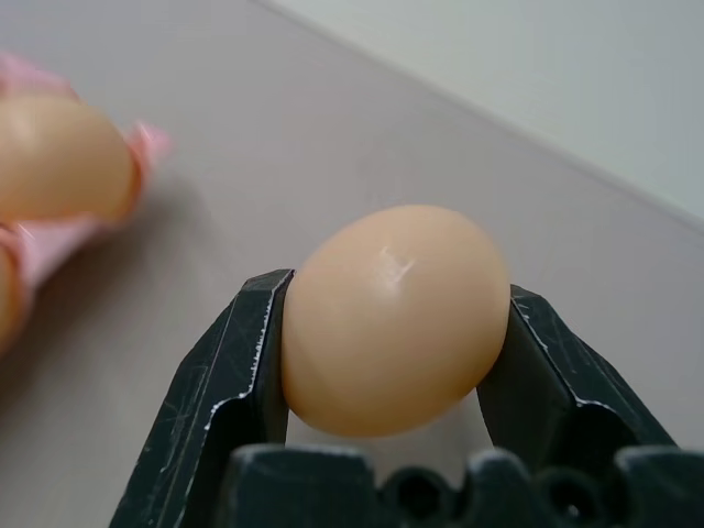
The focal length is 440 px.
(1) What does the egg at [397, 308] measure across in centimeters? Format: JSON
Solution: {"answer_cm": 3.9}
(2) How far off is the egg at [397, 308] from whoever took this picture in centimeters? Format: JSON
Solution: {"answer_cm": 6.9}
